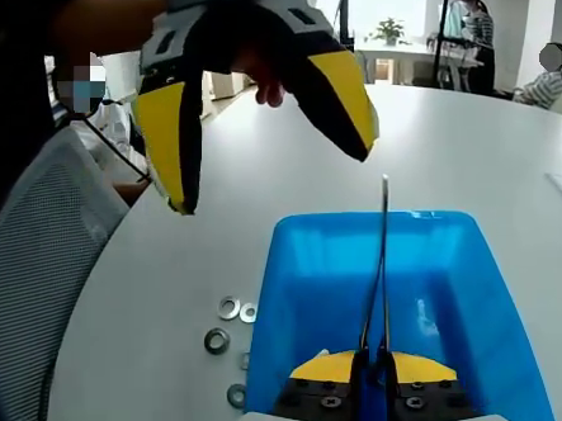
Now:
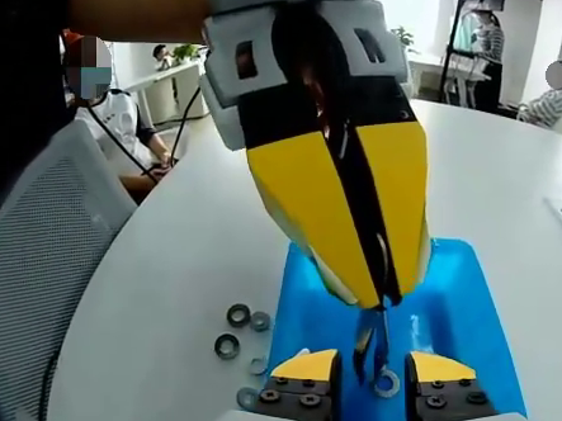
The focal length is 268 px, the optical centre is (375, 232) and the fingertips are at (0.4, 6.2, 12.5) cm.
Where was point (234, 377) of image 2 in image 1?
[224, 373]
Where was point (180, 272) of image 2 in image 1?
[171, 268]
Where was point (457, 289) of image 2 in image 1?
[461, 266]
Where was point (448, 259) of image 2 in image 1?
[449, 232]
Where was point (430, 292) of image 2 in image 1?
[433, 271]
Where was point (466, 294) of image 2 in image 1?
[471, 270]
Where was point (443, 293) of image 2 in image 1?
[447, 271]
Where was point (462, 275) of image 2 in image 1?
[466, 250]
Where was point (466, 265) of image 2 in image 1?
[469, 239]
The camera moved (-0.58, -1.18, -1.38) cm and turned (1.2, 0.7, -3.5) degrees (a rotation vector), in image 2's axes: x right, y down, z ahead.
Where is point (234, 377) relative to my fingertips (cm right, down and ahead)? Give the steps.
Match in image 1: (224, 373)
Lens distortion: too large to triangulate
Depth ≈ 13.9 cm
Right of the camera ≈ -9.2 cm
Down from the camera ≈ 9.5 cm
From the fingertips = (right, down, depth) - fingertips = (-9.2, 9.5, 13.9) - (0.4, 6.2, 12.5) = (-9.6, 3.3, 1.4) cm
Between the fingers? no
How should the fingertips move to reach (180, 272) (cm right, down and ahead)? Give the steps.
Match in image 1: (171, 268)
Lens distortion: too large to triangulate
Depth ≈ 19.2 cm
Right of the camera ≈ -17.4 cm
Down from the camera ≈ 3.5 cm
From the fingertips = (right, down, depth) - fingertips = (-17.4, 3.5, 19.2) - (0.4, 6.2, 12.5) = (-17.8, -2.7, 6.7) cm
Between the fingers? no
